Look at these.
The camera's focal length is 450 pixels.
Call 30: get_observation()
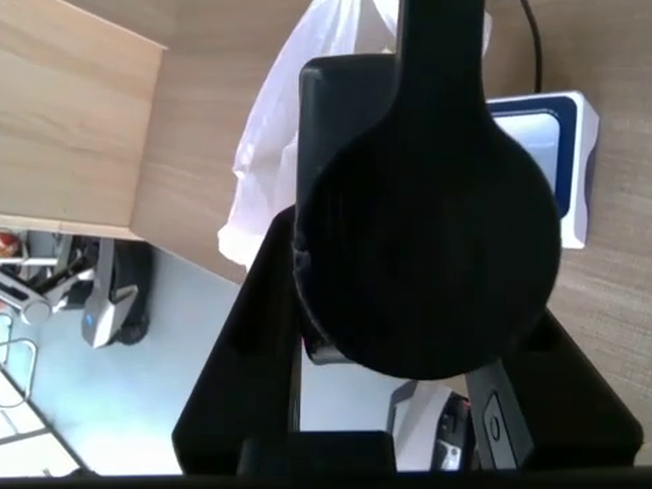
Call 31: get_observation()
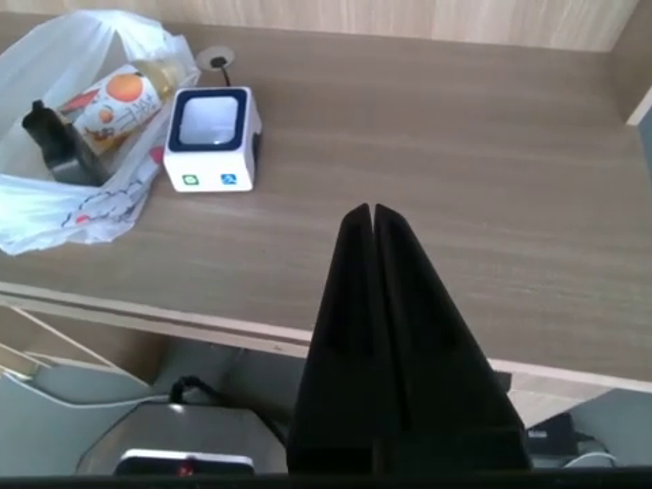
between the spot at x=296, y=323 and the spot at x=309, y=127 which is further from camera The more distant is the spot at x=309, y=127.
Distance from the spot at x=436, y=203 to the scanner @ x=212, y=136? It comes to 26.5 cm.
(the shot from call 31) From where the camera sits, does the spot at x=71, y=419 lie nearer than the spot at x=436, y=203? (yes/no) no
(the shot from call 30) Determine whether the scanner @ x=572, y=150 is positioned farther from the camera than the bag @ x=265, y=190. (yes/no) no
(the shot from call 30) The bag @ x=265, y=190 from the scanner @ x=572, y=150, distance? Around 30.2 cm.
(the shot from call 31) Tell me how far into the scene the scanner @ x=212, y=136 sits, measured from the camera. Around 50.0 cm.
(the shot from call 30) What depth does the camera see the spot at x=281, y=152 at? 48.2 cm.
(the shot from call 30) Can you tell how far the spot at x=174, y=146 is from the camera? I'd say 72.5 cm.
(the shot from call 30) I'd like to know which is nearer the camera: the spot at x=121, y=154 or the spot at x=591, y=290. The spot at x=591, y=290 is closer.
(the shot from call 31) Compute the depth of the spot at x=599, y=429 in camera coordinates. The depth is 108.1 cm.
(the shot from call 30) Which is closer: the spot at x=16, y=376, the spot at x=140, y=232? That's the spot at x=140, y=232.
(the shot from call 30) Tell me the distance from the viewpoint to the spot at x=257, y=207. It's about 48.2 cm away.
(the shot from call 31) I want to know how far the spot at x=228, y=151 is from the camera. Estimated at 49.1 cm.
